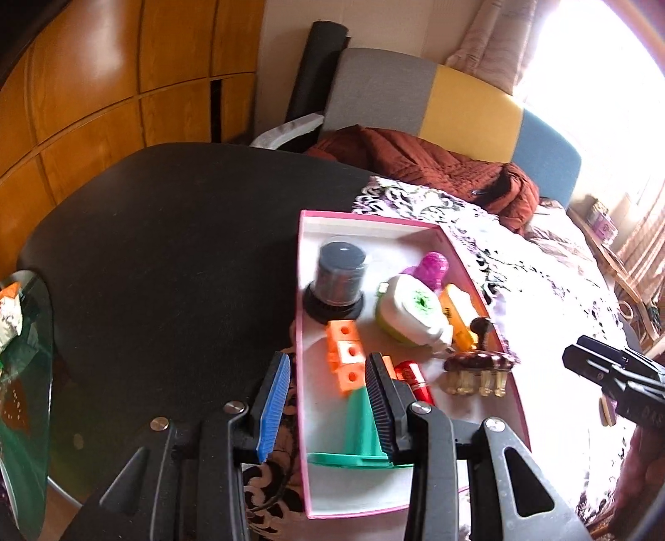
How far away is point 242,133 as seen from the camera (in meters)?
1.097

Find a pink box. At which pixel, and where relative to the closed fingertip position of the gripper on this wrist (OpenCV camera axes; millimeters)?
[365, 219], offset (47, -121, 169)

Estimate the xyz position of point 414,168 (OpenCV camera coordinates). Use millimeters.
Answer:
(232, -325, 595)

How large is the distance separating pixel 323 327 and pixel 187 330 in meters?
0.124

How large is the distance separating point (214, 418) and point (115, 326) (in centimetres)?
21.6

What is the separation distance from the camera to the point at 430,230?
0.313 m

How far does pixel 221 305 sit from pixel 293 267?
85mm

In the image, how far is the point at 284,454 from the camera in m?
0.150

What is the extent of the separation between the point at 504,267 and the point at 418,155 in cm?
48.9

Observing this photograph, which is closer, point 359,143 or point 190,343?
point 190,343

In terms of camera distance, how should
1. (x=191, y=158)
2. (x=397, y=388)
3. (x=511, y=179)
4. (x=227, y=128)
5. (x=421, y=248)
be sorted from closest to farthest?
(x=397, y=388) < (x=421, y=248) < (x=191, y=158) < (x=511, y=179) < (x=227, y=128)

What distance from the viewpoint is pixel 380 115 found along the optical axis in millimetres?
775

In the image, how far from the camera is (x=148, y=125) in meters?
0.564

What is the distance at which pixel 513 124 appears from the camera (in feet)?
1.992

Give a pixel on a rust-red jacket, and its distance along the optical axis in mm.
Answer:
(415, 162), 615 mm

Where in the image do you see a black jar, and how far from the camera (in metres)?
(338,275), 0.190 metres

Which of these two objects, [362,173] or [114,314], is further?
[362,173]

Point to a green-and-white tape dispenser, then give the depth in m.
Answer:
(412, 312), 0.186 m

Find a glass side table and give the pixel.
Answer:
(24, 374)

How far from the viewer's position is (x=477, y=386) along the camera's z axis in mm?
167

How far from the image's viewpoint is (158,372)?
174 millimetres

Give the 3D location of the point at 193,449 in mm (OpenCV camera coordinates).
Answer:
(-42, 50, 62)

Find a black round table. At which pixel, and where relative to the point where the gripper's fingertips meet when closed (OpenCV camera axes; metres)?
(165, 250), offset (-0.196, -0.084, 0.134)
